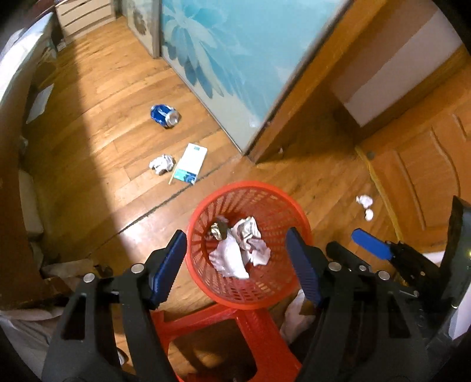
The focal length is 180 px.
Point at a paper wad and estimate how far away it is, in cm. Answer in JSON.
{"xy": [161, 164], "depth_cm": 63.7}
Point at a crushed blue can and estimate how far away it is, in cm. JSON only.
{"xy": [165, 116], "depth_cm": 65.7}
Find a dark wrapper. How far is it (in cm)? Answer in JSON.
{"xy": [218, 231], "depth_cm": 59.6}
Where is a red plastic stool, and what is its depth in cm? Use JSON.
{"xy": [256, 331], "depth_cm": 33.9}
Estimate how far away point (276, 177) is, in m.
0.756
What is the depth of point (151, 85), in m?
0.734
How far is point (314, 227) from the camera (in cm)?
74.0
